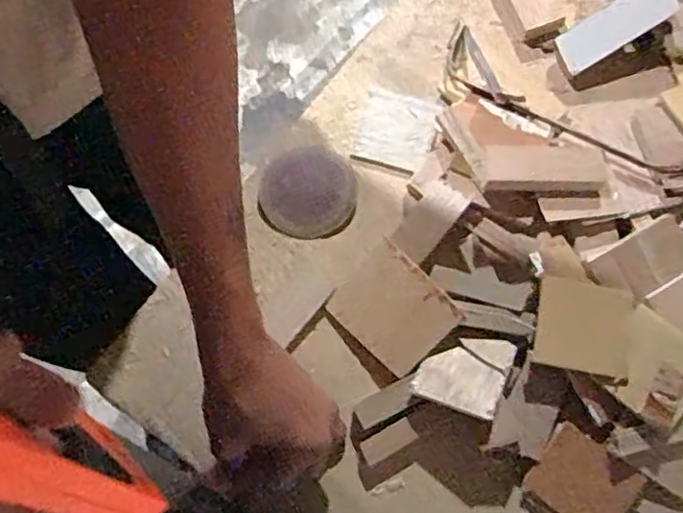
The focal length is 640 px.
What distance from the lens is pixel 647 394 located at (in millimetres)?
474

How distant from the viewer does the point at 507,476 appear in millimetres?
487

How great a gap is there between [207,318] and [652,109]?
0.426m

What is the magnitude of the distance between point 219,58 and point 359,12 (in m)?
1.317

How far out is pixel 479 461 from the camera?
0.490 meters

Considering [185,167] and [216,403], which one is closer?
[185,167]

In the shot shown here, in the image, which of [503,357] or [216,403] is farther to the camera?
[503,357]

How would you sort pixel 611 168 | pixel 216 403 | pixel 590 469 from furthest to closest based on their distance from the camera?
pixel 611 168, pixel 590 469, pixel 216 403

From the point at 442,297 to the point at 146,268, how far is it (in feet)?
0.809

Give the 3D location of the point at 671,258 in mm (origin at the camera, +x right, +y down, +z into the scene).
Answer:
(269, 2, 516)

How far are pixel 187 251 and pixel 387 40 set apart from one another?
0.320 metres

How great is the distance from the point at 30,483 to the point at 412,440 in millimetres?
307

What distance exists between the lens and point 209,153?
1.192 ft

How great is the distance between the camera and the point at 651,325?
0.494m

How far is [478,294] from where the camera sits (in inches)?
20.13

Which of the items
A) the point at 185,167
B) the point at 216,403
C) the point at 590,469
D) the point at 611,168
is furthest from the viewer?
the point at 611,168

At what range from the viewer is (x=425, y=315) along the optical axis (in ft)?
1.652

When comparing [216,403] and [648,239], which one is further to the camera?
[648,239]

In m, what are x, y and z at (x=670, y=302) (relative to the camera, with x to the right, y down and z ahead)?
(0.260, 0.036, 0.501)

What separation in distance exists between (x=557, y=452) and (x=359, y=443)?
15.1 centimetres

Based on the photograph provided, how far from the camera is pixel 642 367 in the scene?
1.570ft

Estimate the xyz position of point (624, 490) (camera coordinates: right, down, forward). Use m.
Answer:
(0.212, 0.174, 0.474)

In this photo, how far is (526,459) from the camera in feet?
1.591
